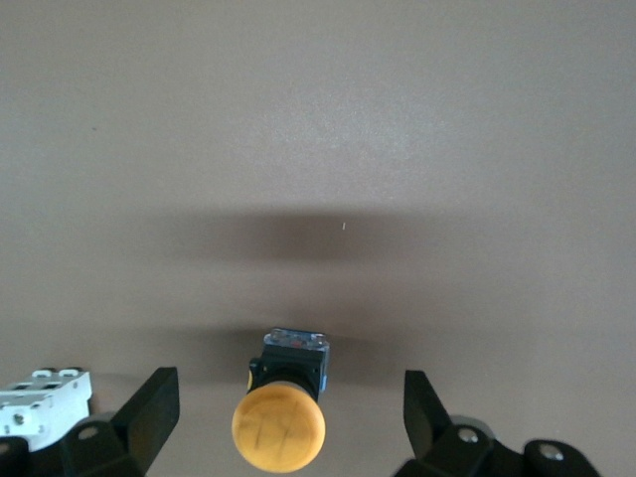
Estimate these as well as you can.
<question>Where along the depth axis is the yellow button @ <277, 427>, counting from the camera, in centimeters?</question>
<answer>15.8cm</answer>
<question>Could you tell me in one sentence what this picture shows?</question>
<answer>A robot's gripper with two black fingers is over a plain greyish surface, with a round yellow-topped part with a dark body between the fingers and a white piece at the lower left.</answer>
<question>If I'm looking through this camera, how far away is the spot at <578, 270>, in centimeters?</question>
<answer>22.1cm</answer>
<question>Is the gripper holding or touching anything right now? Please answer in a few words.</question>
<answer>Nothing that can be seen.</answer>
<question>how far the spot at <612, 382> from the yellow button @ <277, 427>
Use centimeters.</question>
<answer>20.6cm</answer>
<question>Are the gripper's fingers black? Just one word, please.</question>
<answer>Yes</answer>
